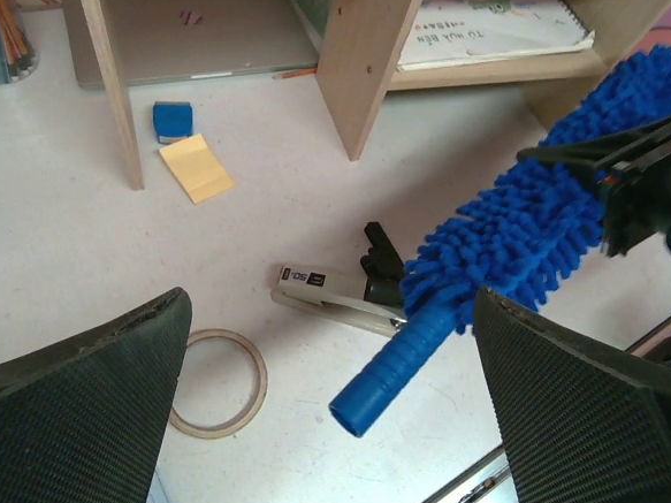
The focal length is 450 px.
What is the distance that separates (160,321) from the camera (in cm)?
12.4

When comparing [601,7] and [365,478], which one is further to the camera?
[601,7]

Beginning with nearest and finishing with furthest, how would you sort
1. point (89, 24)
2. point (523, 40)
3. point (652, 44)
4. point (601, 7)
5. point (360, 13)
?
point (89, 24), point (360, 13), point (523, 40), point (601, 7), point (652, 44)

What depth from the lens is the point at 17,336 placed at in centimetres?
38.2

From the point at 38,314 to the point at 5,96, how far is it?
27.0cm

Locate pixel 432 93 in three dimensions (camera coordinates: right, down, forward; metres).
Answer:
(0.139, -0.228, 0.647)

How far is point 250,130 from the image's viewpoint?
21.35 inches

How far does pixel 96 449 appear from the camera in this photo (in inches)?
3.56

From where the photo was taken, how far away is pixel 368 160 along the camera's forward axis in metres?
0.56

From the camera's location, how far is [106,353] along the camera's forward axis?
3.70 inches

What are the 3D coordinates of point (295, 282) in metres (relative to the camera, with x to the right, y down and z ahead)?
(-0.037, 0.029, 0.421)

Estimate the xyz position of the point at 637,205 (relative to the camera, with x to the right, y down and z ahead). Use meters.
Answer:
(0.210, -0.032, 0.311)

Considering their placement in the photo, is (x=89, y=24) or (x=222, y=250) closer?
(x=89, y=24)

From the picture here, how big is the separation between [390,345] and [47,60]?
1.771 ft

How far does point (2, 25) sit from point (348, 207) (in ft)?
1.36

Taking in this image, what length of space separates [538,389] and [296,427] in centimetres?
32.6

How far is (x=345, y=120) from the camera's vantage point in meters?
0.54

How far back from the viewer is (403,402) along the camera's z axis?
42.6 cm

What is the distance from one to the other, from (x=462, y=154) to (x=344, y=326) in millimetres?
299

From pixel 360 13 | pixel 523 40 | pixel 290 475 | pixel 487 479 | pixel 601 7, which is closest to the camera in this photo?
pixel 290 475

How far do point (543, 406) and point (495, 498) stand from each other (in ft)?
1.20

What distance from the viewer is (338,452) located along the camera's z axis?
39.2cm

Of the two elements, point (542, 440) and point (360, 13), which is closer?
point (542, 440)
